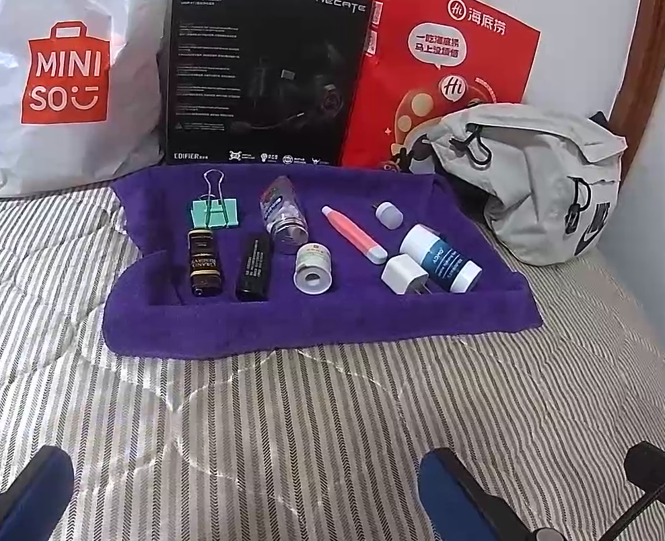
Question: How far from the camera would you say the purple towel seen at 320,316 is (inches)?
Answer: 10.9

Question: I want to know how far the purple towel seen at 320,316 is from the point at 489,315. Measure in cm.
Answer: 16.1

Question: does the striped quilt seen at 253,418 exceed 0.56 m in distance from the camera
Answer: no

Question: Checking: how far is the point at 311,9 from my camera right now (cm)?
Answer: 37.8

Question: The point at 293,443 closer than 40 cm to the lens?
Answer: yes

